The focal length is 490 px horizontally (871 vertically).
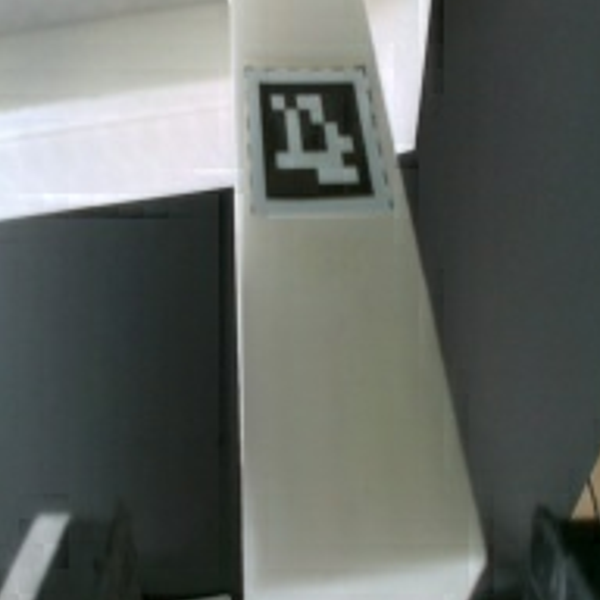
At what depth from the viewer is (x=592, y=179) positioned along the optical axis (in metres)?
0.233

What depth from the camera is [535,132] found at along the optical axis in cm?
21.7

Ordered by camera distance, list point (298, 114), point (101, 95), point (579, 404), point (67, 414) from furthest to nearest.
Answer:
1. point (579, 404)
2. point (67, 414)
3. point (101, 95)
4. point (298, 114)

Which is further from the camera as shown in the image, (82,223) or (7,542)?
(7,542)

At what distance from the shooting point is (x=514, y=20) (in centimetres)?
19.1

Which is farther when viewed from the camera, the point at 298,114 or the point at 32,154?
the point at 32,154

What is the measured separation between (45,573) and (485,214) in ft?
0.697

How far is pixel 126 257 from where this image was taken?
0.234 metres

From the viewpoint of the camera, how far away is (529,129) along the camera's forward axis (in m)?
0.216

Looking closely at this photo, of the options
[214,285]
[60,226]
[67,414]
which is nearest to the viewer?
[60,226]

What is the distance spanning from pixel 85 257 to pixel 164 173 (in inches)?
3.21

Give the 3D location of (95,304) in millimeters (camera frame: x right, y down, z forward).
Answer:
(-102, 1, 247)

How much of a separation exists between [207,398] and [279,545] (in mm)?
235

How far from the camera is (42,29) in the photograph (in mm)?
171

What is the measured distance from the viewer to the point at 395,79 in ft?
0.544

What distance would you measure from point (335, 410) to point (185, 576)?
0.364 m

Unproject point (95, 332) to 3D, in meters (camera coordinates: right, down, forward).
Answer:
(-0.106, 0.010, 0.256)

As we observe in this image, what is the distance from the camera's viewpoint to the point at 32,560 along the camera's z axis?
76mm

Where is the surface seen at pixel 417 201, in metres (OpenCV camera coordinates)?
(0.055, -0.026, 0.231)

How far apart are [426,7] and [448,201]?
87mm

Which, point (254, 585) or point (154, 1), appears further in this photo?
point (154, 1)

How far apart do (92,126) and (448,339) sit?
0.650 ft

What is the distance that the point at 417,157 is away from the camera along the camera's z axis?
21.8 centimetres
